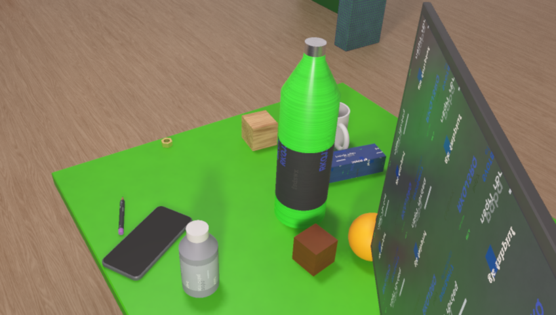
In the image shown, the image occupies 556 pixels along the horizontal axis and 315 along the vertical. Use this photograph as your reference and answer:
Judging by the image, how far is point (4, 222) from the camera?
1705 millimetres

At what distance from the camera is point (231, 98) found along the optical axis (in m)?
2.428

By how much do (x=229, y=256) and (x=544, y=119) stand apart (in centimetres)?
210.1

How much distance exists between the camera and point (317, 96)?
718 mm

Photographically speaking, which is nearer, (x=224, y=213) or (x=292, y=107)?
(x=292, y=107)

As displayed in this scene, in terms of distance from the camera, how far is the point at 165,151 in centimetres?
101.4

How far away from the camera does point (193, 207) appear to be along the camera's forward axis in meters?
0.888

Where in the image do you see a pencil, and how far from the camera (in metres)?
(121, 216), 0.849 metres

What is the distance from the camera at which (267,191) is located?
931mm

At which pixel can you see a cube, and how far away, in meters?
(314, 249), 0.757 meters

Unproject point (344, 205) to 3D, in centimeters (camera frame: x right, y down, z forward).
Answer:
(11.7, 8.5, 90.9)

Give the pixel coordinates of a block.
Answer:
(259, 130)

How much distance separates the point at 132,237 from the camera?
0.813 metres

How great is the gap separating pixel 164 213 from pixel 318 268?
273mm

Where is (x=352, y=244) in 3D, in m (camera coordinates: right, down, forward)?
(0.113, 0.132, 0.787)

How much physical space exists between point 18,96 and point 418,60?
7.474 feet

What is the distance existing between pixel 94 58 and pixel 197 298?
225.1cm

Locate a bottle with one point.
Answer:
(306, 139)

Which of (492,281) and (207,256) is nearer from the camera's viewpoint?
(492,281)

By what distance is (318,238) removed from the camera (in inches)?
30.53

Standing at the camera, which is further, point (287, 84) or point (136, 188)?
point (136, 188)
